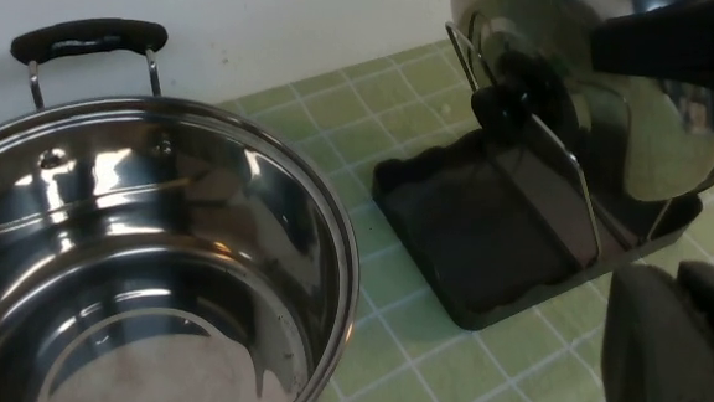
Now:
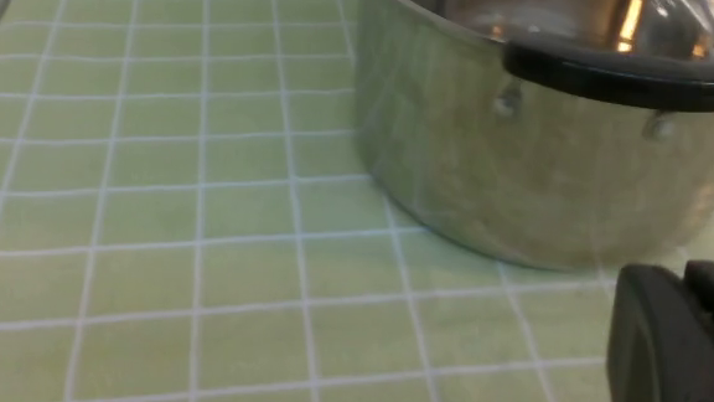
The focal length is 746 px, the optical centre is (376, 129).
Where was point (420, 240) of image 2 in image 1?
out of view
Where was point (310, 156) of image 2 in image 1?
out of view
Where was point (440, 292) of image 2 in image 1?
out of view
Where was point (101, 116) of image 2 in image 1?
out of view
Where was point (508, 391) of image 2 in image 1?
out of view
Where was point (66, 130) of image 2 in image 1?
out of view
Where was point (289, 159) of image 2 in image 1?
out of view
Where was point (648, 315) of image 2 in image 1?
on the gripper
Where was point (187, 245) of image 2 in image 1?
out of view
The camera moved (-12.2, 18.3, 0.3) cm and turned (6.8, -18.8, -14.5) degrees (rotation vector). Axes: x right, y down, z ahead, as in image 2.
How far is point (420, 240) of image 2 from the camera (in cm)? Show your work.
Match in image 1: out of view, so can't triangulate
Depth by eye ~ 40.3 cm
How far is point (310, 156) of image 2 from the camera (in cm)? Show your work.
Match in image 1: out of view, so can't triangulate
Depth by eye ~ 45.2 cm
